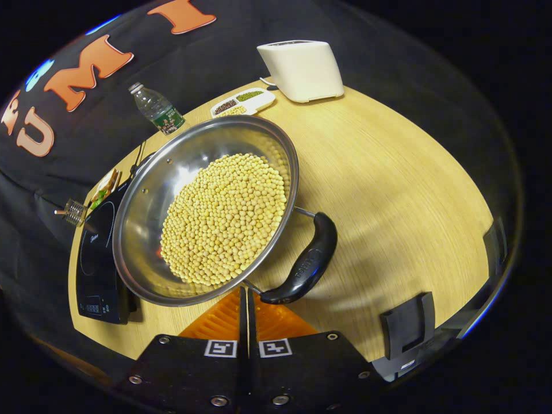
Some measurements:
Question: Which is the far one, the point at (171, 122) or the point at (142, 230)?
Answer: The point at (171, 122)

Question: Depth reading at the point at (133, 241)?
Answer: 19.8 cm

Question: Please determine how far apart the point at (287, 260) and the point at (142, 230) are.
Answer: 20.7 cm

